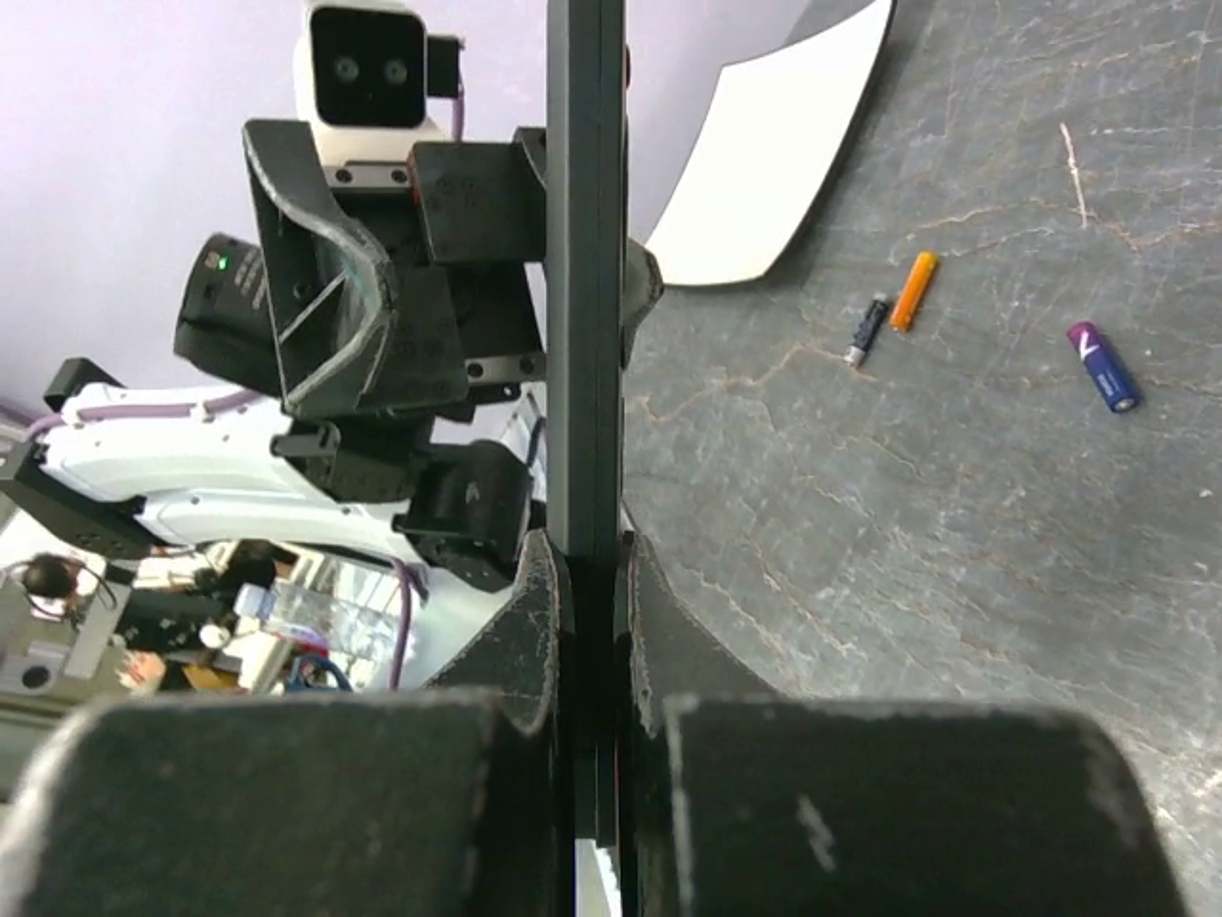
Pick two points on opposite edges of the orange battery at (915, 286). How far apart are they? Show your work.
Real size: about 4.5 cm
Edges: (896, 329), (931, 252)
Size in pixels = sqrt((931 - 896)^2 + (329 - 252)^2) = 85 px
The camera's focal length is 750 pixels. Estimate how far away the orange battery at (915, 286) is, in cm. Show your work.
Depth = focal length * real size / size in pixels = 750 * 4.5 / 85 = 39.7 cm
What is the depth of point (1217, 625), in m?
0.238
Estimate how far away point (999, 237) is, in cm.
36.8
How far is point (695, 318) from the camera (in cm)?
58.7
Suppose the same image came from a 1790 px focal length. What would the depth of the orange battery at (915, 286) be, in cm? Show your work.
Depth = focal length * real size / size in pixels = 1790 * 4.5 / 85 = 94.8 cm
